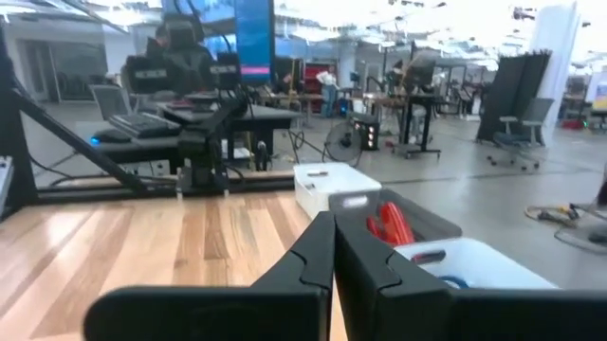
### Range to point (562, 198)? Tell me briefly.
3.32 metres.

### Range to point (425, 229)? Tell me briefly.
I'd say 0.50 metres.

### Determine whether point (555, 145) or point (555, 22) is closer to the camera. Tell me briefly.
That would be point (555, 22).

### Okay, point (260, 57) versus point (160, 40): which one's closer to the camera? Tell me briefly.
The nearer one is point (160, 40).

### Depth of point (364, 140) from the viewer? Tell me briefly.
About 4.88 metres.

